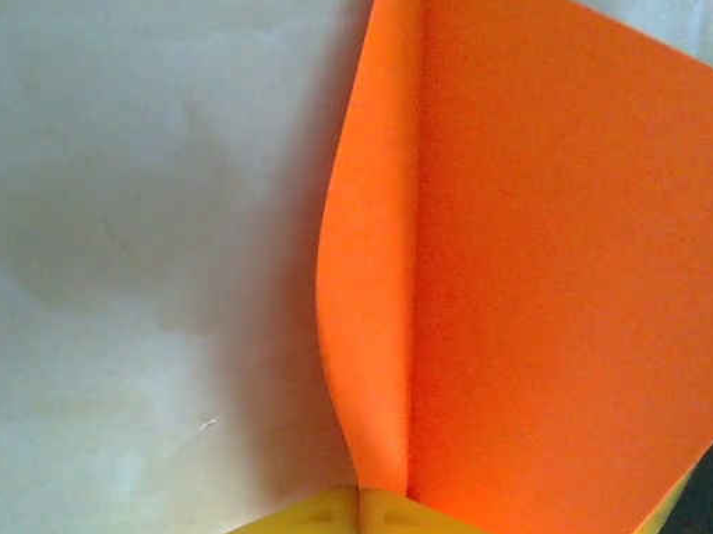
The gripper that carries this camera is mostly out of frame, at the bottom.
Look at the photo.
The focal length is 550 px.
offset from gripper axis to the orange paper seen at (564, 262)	Right: 35 mm / up: 39 mm.
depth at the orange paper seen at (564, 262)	95 mm.
